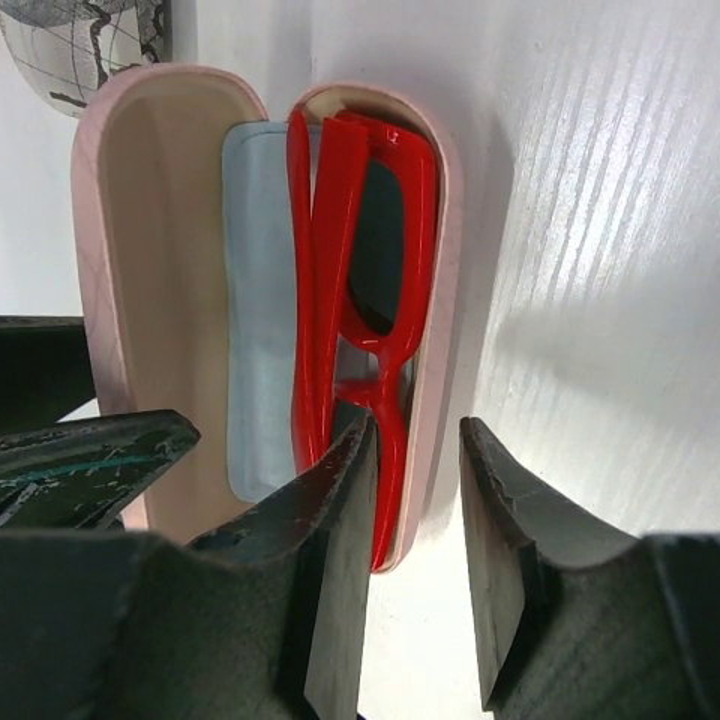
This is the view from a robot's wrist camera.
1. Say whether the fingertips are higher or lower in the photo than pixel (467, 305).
In the photo, the fingertips appear lower than pixel (467, 305).
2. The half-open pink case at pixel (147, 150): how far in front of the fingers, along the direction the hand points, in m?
Around 0.039 m forward.
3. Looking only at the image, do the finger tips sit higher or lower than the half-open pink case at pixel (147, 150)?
The finger tips are lower in the image.
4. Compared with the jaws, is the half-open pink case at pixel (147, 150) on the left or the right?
Pretty sure it's left.
